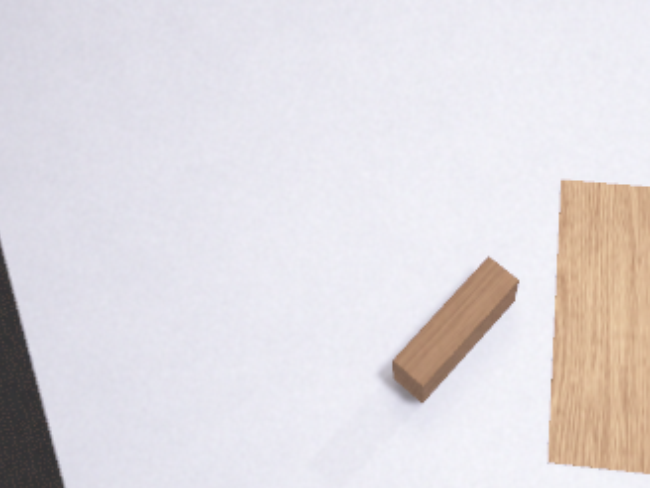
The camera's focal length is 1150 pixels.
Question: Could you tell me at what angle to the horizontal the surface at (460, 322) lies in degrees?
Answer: 1 deg

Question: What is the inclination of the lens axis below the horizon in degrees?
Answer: 67 deg

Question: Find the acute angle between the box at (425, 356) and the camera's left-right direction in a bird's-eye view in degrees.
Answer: 47 deg

